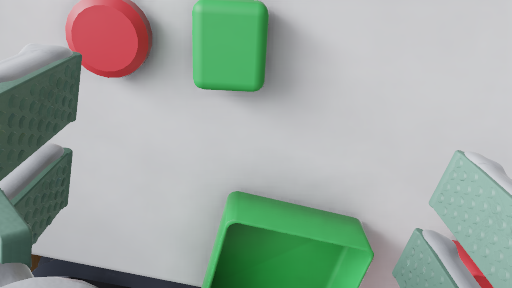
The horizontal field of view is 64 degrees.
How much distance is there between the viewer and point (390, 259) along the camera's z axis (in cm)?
37.8

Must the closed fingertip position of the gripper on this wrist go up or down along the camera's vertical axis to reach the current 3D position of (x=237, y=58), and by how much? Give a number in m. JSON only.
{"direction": "up", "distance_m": 0.067}

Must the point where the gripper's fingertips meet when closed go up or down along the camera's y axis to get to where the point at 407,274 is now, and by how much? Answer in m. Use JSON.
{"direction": "down", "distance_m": 0.033}

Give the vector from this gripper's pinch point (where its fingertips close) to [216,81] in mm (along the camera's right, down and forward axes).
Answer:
(-27, -53, 148)

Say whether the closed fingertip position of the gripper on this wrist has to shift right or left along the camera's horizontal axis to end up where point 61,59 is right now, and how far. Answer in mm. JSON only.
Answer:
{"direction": "left", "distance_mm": 49}

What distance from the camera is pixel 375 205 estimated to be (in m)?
0.353

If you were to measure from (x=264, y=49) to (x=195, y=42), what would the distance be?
0.150 feet

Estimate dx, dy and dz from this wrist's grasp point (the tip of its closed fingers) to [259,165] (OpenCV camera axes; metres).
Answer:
(0.003, 0.007, 0.207)

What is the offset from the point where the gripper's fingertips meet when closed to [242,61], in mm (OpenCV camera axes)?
(-9, -65, 142)

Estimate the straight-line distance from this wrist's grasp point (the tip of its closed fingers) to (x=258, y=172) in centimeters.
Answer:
21.0

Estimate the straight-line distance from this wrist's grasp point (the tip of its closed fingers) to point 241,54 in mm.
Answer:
157

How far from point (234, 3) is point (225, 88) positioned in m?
0.056

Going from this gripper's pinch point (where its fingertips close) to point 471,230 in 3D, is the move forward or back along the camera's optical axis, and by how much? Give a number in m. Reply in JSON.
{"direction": "back", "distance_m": 0.018}

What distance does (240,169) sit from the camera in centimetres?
33.7

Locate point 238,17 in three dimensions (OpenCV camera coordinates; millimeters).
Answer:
(-11, -80, 259)

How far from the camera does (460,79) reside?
30.7 cm

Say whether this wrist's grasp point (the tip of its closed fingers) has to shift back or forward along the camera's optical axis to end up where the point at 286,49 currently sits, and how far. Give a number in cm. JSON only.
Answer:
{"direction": "forward", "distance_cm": 16.7}

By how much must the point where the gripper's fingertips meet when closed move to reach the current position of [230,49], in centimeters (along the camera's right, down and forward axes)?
(-1.7, -7.2, 13.9)

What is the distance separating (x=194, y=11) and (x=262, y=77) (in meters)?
0.061

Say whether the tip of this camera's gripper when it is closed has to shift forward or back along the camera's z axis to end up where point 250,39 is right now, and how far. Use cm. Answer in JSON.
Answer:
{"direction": "forward", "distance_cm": 13.7}
